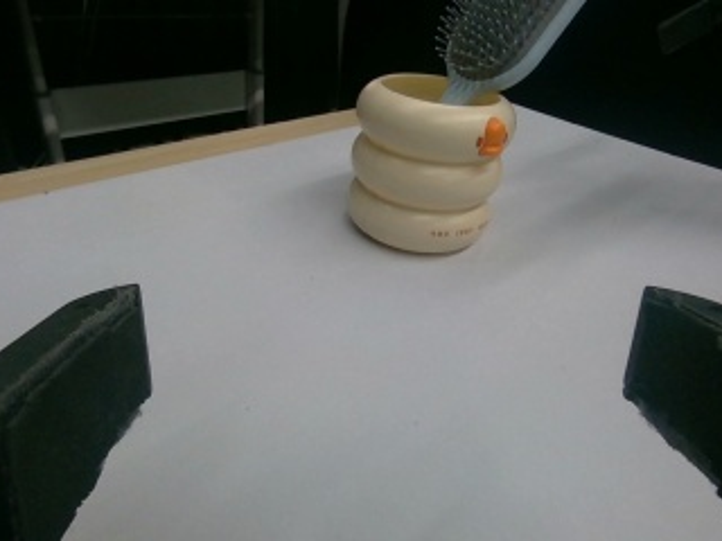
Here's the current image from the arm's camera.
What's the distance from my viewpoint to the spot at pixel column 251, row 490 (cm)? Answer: That's 18.4 cm.
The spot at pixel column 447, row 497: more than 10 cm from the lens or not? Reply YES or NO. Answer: YES.
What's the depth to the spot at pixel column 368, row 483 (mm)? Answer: It's about 193 mm away.
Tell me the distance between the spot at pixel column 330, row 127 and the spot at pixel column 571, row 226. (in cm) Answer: 31.4 cm or so.
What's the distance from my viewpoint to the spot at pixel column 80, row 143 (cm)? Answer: I'd say 158.6 cm.
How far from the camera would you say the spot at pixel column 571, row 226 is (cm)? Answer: Approximately 40.6 cm.
